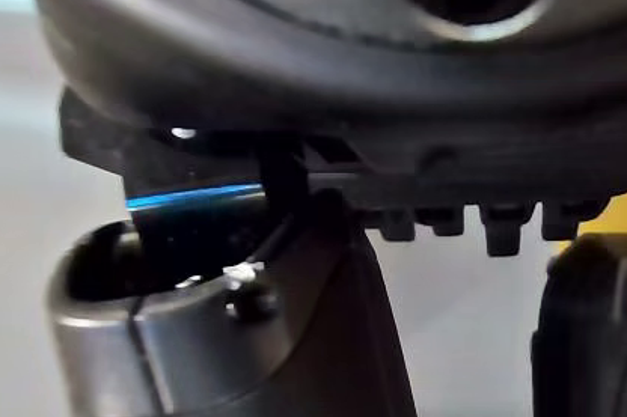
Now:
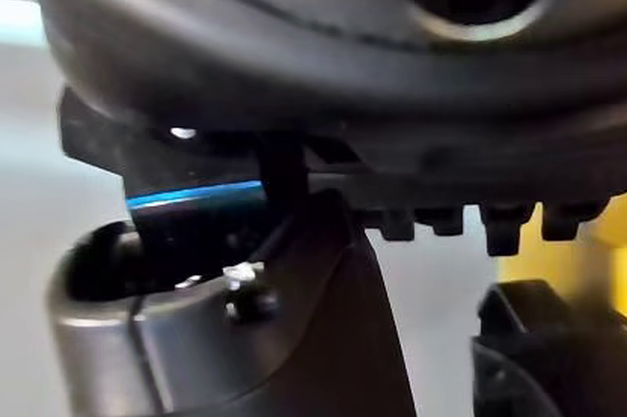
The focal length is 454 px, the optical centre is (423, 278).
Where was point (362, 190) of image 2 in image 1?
on the gripper
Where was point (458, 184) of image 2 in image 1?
on the gripper
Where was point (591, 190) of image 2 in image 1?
on the gripper
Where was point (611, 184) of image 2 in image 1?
on the gripper
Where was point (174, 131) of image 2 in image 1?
on the gripper
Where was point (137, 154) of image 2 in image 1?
on the gripper
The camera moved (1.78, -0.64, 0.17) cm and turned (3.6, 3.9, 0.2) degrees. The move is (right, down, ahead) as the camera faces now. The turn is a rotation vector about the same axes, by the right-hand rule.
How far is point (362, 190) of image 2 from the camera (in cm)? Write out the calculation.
Same point in image 1: it moves with the camera, so can't triangulate
Depth ~ 8.1 cm
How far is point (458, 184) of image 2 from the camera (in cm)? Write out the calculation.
Same point in image 1: it moves with the camera, so can't triangulate
Depth ~ 7.5 cm
